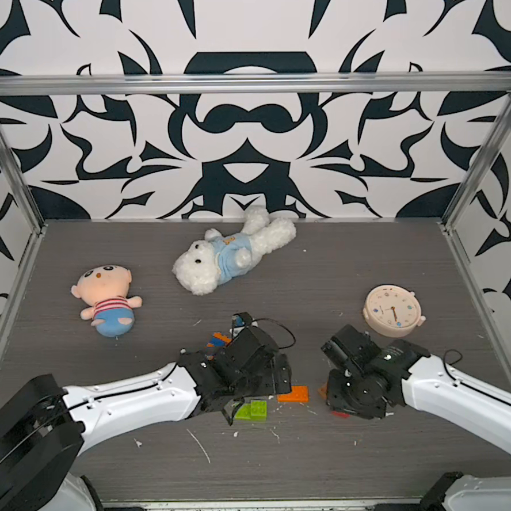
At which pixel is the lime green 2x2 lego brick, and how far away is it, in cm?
(257, 407), 86.8 cm
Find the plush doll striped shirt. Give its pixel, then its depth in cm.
(107, 286), 99.0 cm
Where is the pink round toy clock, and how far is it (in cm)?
(388, 308), 102.4 cm
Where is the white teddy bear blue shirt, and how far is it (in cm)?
(208, 262), 102.4 cm
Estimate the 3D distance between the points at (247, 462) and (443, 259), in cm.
77.8
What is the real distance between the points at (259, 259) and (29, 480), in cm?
74.6
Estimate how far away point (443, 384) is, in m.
0.546
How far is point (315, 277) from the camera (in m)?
1.111
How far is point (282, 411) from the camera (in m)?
0.892
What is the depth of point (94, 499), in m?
0.654
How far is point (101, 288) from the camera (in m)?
0.980
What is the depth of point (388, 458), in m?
0.839
